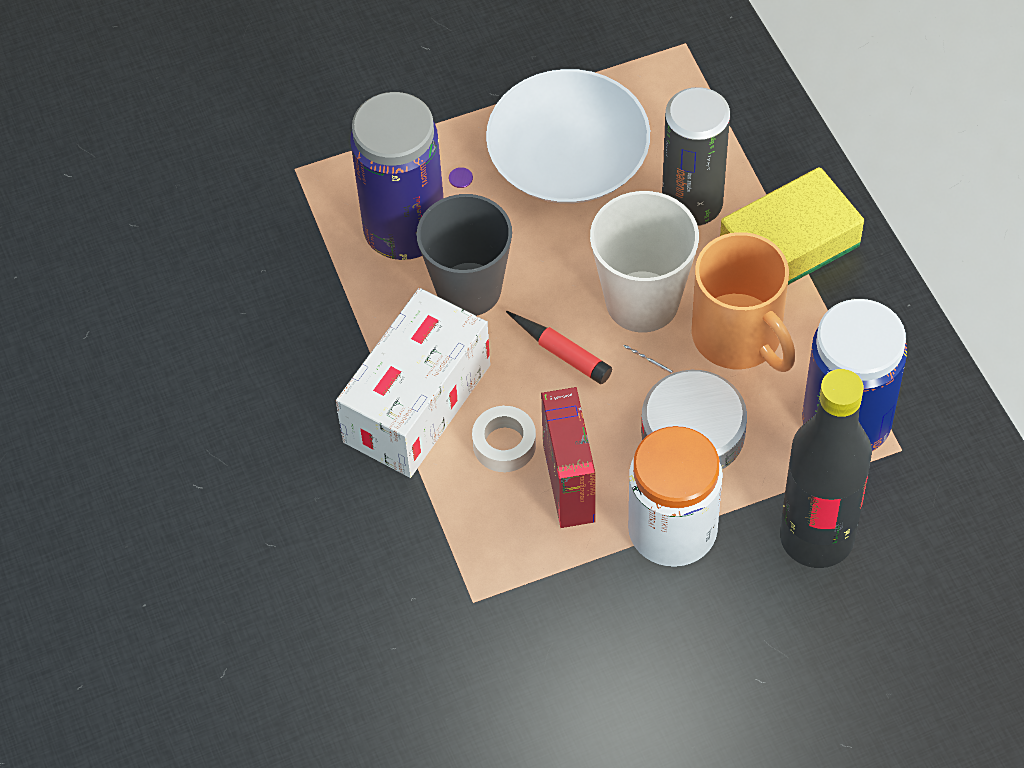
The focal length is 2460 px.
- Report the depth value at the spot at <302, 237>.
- Approximately 212 centimeters.
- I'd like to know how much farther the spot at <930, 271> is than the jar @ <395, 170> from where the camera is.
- Just about 89 centimeters.
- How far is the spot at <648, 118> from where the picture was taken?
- It's about 218 centimeters away.
